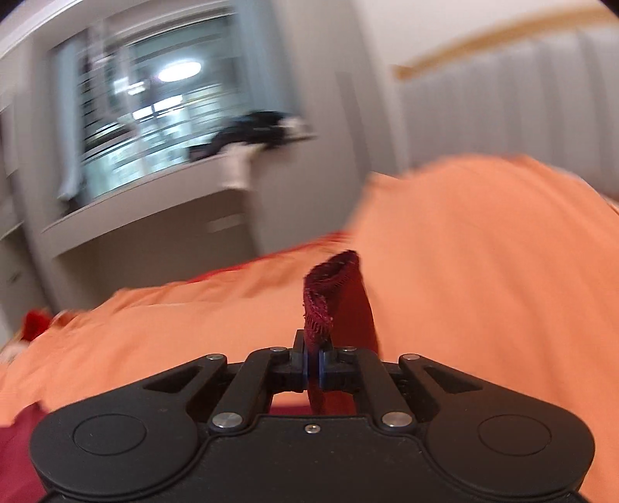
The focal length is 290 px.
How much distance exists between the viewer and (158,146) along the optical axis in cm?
201.3

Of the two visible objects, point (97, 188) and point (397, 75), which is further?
point (97, 188)

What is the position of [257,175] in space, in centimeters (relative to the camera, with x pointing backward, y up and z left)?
(-155.5, 52.0, 32.4)

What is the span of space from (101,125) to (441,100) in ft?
7.88

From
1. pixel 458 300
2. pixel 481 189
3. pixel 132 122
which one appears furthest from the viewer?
pixel 132 122

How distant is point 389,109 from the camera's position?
1.62 metres

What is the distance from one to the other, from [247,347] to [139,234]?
2.06 m

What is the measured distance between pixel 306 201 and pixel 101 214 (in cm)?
125.5

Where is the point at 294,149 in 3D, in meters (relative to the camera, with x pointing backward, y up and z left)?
(-1.561, 0.679, 0.116)

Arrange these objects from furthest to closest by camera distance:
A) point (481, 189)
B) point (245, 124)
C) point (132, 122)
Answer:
point (132, 122)
point (245, 124)
point (481, 189)

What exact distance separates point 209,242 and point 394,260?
1.94 metres

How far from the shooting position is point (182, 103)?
2.02 m

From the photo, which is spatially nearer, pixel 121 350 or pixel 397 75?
pixel 121 350

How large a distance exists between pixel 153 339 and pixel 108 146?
2174mm

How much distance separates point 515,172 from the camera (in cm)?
36.3

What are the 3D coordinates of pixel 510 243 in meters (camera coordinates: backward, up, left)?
(-0.296, 0.030, -0.242)

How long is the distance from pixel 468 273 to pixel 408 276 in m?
0.08

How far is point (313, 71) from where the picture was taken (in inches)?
56.42

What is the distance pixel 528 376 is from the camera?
0.635 ft

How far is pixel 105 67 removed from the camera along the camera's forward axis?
3.757 ft

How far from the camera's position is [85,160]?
1537 mm

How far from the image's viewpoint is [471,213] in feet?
1.23

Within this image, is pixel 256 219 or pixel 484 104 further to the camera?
pixel 256 219
